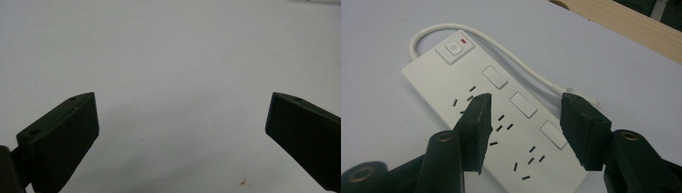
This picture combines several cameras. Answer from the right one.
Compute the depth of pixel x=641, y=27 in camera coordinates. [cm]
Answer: 30.6 cm.
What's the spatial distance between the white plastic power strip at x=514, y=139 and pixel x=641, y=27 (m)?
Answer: 0.309 m.
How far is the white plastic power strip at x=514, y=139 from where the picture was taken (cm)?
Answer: 17.3 cm.
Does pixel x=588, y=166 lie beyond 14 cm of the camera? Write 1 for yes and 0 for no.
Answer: 0
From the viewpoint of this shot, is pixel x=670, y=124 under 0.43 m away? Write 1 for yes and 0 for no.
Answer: 1
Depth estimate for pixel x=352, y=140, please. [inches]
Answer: 7.1 in.
